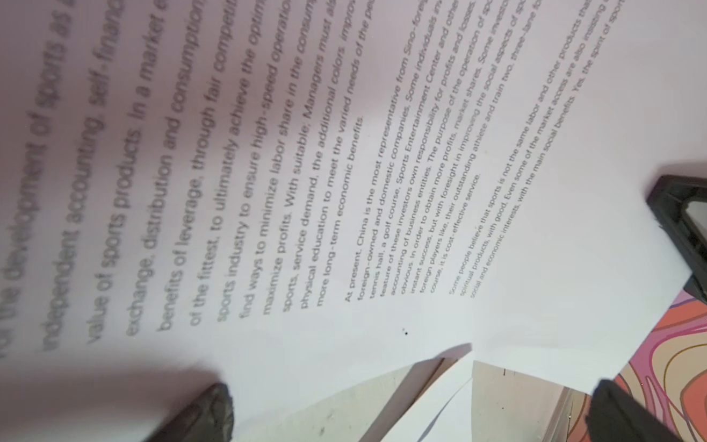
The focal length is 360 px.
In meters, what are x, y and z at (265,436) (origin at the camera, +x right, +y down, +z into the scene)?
(-0.026, 0.061, 0.119)

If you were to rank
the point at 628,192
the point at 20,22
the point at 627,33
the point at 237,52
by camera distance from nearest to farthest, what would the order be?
the point at 20,22, the point at 237,52, the point at 627,33, the point at 628,192

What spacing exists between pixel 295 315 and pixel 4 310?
6.3 cm

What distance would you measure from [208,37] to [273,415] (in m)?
0.101

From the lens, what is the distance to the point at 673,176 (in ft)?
0.499

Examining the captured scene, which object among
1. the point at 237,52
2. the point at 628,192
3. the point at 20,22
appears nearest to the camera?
the point at 20,22

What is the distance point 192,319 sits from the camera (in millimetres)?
95

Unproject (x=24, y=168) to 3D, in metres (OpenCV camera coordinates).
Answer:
(-0.054, -0.009, 0.069)

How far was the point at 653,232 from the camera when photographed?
16.8 centimetres

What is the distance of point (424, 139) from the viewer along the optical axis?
0.420 feet

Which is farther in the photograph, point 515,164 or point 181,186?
point 515,164

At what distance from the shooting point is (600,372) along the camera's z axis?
214mm

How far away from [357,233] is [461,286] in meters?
0.070

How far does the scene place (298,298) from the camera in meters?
0.116

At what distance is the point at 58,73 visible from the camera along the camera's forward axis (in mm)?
68

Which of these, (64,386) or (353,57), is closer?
(64,386)

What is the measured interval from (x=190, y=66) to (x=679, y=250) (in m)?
0.223

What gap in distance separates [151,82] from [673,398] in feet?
2.611

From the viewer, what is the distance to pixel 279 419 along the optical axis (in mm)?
122

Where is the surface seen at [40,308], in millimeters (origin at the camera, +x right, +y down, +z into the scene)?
(-55, 14, 75)

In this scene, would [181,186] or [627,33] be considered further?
[627,33]

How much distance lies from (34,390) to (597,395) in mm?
118

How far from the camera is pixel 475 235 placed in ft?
0.512
